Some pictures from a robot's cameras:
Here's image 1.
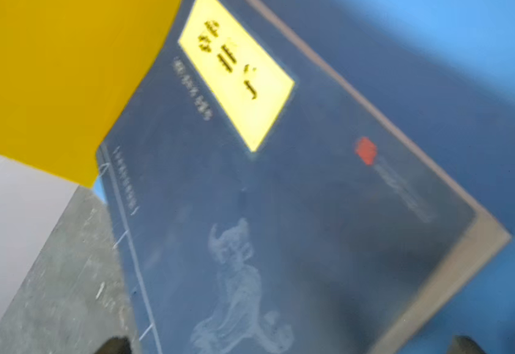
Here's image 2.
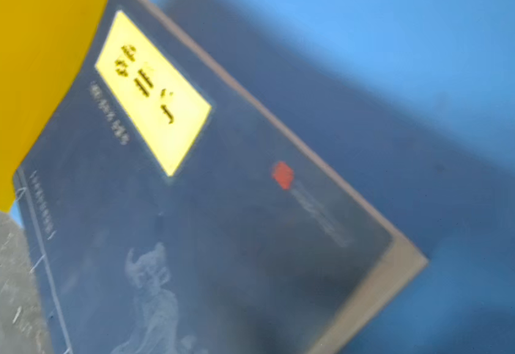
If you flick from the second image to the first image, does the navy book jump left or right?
right
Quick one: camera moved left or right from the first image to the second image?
right
